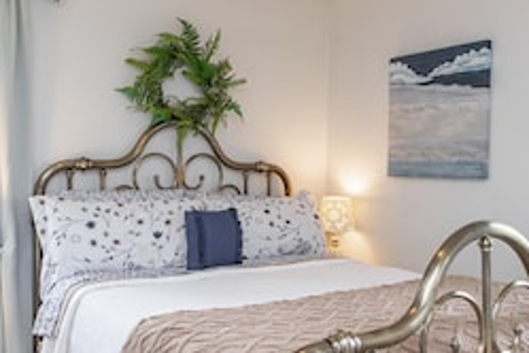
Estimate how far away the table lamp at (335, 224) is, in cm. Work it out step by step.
Edges: (335, 194), (335, 253)
True size ≈ 38.8 cm
Size in the image = 253 - 194 = 59 px
Focal length ≈ 620 px
Distance = focal length · true size / size in the image = 620 · 38.8 / 59 = 407.7 cm
